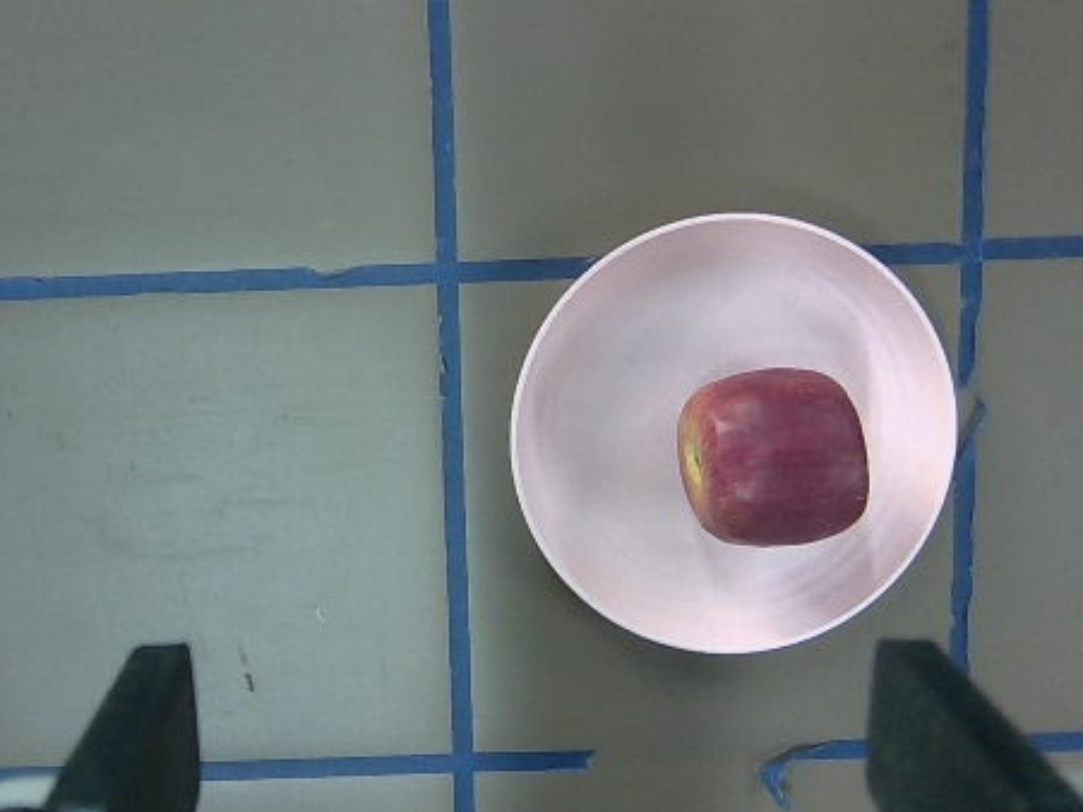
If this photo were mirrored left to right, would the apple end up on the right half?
No.
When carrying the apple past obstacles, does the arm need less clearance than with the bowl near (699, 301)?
Yes.
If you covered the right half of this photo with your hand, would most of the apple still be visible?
No.
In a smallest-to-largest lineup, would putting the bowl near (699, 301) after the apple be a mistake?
No.
